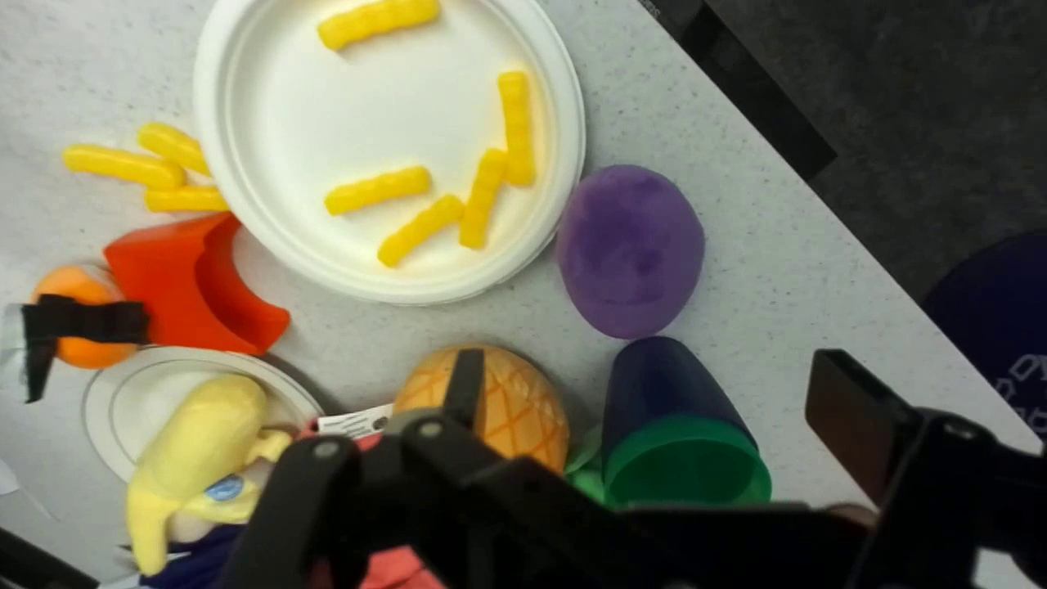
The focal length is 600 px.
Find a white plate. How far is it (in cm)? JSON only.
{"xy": [393, 107], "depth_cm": 28.1}
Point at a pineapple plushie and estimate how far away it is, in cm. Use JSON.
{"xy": [523, 401], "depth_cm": 30.9}
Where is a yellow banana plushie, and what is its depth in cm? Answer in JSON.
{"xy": [197, 434], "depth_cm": 32.3}
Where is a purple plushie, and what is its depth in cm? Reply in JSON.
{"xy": [630, 249], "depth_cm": 26.0}
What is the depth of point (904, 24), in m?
1.066
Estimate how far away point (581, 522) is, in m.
0.085
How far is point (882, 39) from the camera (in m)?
1.081
